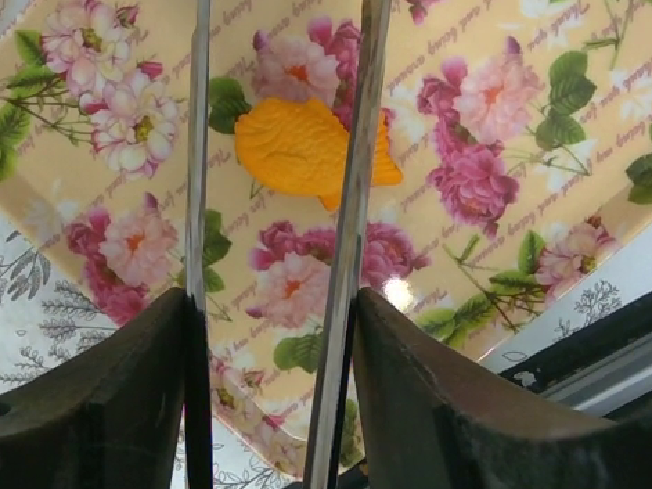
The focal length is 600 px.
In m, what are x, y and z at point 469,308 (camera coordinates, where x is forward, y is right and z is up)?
(0.251, 0.058, -0.026)

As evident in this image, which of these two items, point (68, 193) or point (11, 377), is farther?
point (11, 377)

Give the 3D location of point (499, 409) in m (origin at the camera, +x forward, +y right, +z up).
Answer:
(0.078, 0.022, -0.021)

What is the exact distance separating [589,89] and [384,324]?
0.163 metres

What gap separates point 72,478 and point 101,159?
0.186m

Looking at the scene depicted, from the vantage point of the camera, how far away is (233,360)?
0.251 metres

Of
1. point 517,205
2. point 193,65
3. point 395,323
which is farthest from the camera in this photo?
point 517,205

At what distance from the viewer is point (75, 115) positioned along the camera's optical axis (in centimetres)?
22.2

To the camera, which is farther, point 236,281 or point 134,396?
point 236,281

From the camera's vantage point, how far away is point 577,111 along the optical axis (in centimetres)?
23.3

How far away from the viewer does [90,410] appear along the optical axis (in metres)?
0.073

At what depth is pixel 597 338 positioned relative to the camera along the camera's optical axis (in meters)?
0.276

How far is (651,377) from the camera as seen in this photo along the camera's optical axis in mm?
267

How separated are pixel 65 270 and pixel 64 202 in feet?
0.092

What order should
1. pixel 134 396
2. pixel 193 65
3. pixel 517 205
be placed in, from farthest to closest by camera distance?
1. pixel 517 205
2. pixel 193 65
3. pixel 134 396

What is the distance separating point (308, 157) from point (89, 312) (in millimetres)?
115

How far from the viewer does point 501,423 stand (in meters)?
0.070

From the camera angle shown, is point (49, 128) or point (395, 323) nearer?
point (395, 323)

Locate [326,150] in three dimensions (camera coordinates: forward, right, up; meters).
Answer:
(0.213, 0.000, 0.034)

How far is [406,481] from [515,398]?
19 millimetres

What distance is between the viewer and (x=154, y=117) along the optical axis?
22.3 centimetres

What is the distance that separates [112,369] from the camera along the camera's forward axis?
0.091 metres

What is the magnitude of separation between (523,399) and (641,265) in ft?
0.653
